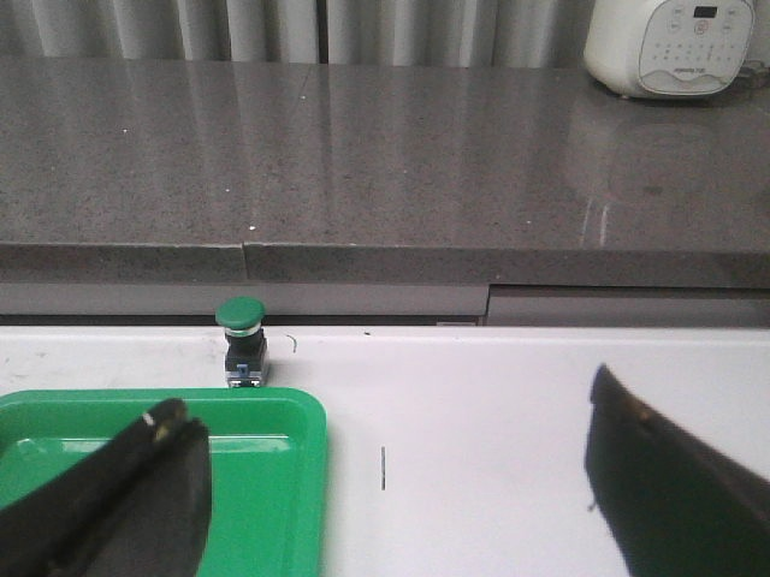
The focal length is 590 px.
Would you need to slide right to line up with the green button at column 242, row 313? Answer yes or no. no
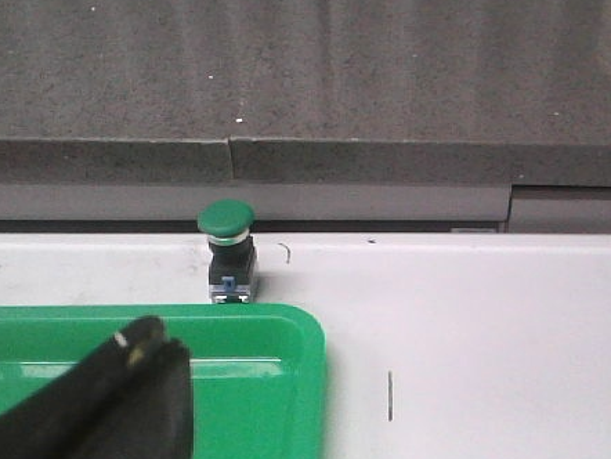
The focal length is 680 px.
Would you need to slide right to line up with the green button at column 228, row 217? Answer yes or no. no
